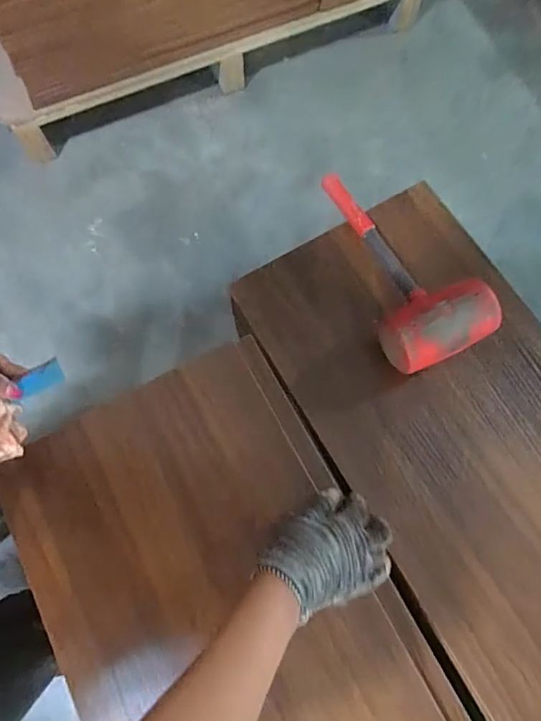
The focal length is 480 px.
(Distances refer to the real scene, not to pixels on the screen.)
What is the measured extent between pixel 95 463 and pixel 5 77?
973mm

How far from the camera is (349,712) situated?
0.488 metres

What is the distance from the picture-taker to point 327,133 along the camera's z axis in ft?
4.268

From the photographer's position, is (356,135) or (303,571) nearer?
(303,571)

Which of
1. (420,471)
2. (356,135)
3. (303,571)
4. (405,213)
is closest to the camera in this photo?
(303,571)

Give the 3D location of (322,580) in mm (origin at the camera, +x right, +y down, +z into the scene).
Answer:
(48, 202, 441)

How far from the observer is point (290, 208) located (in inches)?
49.72

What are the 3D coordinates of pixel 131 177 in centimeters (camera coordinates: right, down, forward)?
(-33.8, -44.7, 116.9)

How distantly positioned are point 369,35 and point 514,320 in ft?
3.247

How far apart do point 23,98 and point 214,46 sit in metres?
0.458

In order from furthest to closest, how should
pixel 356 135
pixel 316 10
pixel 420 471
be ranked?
pixel 356 135
pixel 316 10
pixel 420 471

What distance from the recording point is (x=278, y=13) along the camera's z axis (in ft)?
3.701

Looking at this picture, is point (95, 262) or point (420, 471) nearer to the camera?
point (420, 471)

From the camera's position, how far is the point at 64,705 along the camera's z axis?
2.861 ft

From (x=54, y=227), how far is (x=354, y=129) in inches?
32.55

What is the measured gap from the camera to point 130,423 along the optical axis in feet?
1.884

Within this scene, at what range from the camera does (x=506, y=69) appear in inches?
52.29

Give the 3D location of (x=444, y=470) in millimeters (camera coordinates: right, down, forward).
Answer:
(209, 132, 577)

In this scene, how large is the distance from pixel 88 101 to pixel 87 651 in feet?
3.745

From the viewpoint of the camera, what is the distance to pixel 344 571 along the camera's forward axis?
0.458m

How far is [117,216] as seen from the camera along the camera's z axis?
46.49 inches

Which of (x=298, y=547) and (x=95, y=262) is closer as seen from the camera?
(x=298, y=547)

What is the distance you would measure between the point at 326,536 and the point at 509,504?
0.272m
